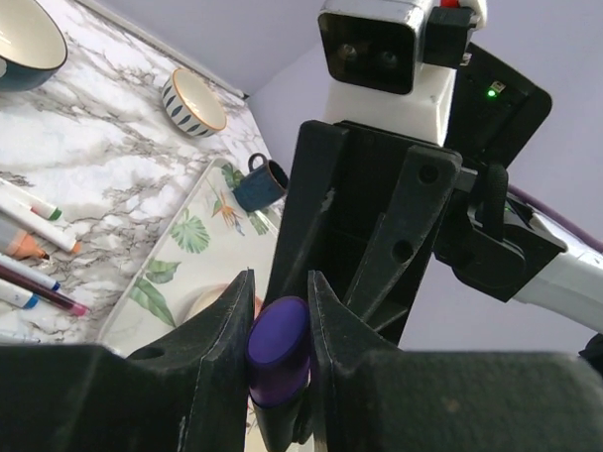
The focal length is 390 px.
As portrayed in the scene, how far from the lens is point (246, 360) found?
11.1cm

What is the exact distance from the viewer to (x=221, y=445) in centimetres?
8.3

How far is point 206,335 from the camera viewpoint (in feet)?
0.281

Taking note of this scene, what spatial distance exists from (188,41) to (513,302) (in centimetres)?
78.4

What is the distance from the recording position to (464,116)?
0.224 m

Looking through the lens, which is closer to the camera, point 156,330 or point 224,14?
point 156,330

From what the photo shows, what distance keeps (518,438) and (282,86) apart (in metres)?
0.992

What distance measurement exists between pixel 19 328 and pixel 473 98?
35.2 centimetres

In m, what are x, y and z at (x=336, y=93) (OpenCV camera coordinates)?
(0.017, -0.064, 0.188)

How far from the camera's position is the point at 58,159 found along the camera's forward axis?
395 millimetres

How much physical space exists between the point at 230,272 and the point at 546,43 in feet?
2.187

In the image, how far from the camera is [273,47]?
2.843 ft

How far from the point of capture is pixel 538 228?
0.880 feet

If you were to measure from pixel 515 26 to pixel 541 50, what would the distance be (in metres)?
0.066

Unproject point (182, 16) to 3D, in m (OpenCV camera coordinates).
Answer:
(-0.214, -0.379, 0.701)

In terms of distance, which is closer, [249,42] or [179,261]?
[179,261]

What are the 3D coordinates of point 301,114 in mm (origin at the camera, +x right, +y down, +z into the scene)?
(1, -263, 920)

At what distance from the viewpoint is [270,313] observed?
0.120 meters

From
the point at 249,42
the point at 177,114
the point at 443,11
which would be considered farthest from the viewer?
the point at 249,42

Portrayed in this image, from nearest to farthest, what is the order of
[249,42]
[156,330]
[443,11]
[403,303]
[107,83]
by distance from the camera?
[443,11]
[403,303]
[156,330]
[107,83]
[249,42]

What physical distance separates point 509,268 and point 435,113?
127 millimetres

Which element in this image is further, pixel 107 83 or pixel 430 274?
pixel 430 274

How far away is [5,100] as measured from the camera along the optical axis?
37.6cm
